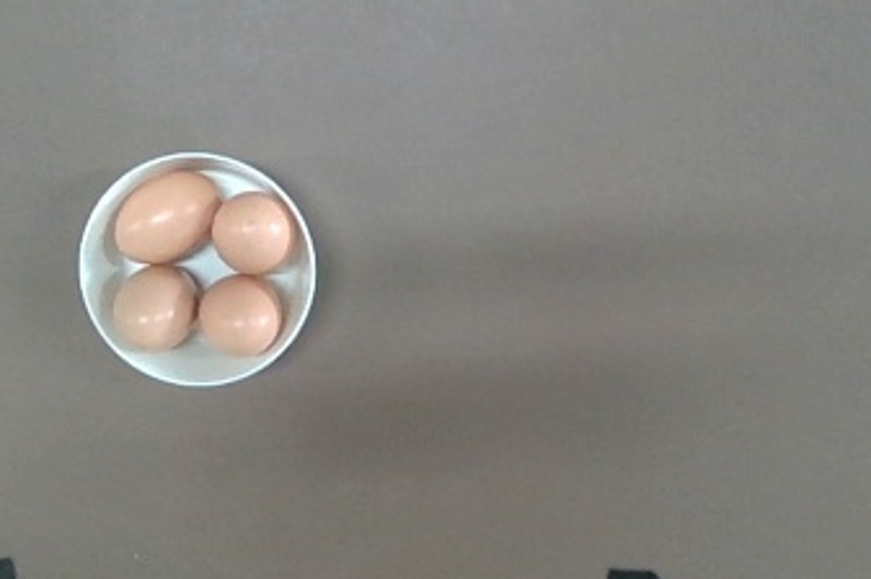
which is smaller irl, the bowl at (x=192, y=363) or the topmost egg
the topmost egg

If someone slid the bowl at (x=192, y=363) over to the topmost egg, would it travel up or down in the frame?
up

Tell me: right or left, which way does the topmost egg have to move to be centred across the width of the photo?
right

